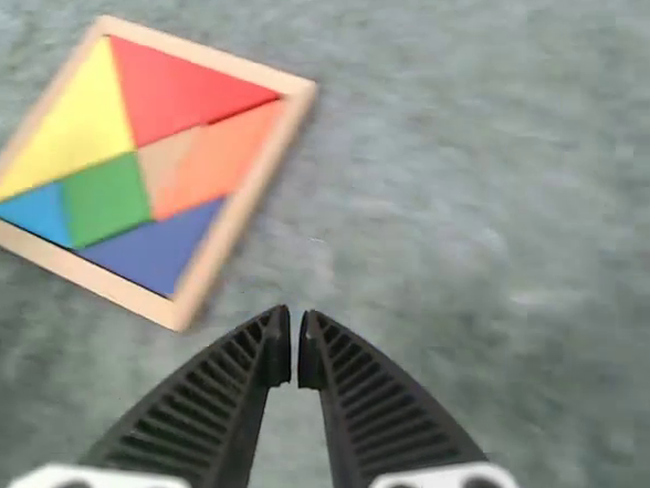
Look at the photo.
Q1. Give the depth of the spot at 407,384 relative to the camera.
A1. Close to 10.0 cm.

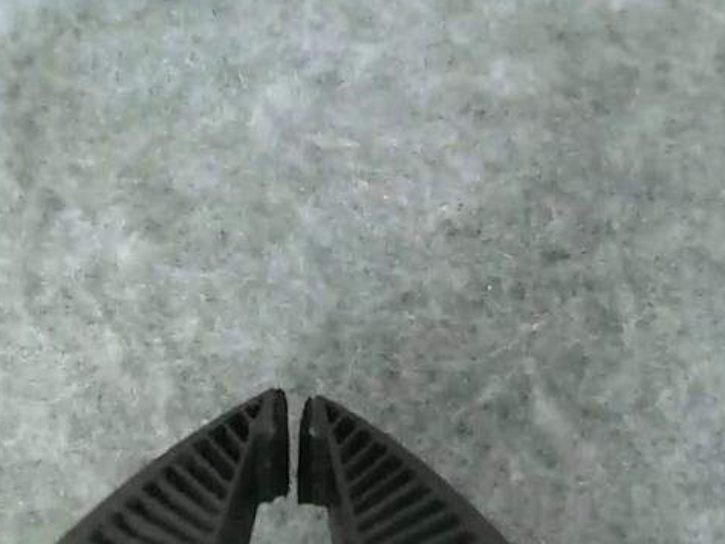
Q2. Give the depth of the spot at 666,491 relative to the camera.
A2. Close to 14.2 cm.

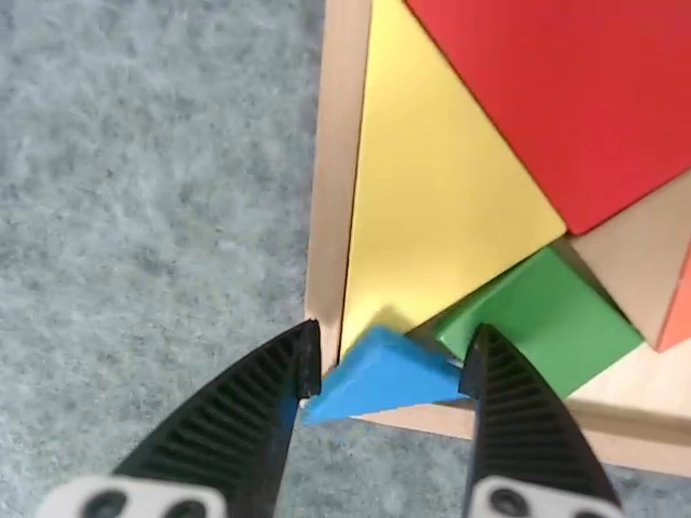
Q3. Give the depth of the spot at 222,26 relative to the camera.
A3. Close to 11.4 cm.

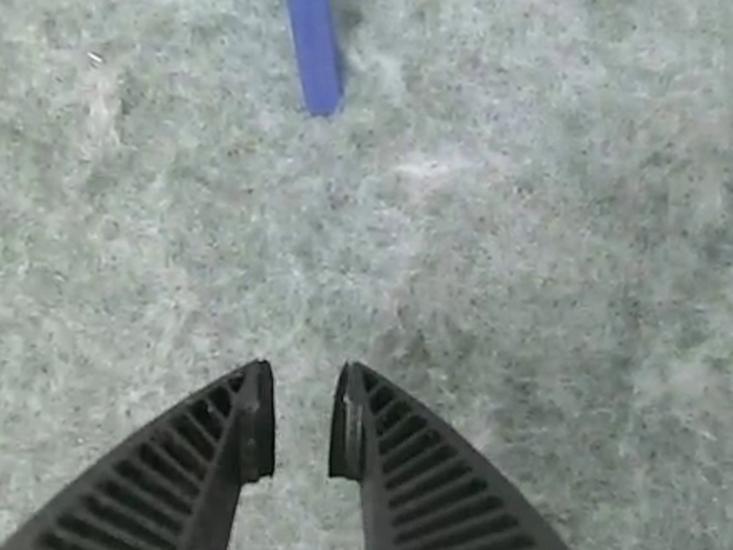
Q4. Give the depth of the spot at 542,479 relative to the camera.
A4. Close to 16.7 cm.

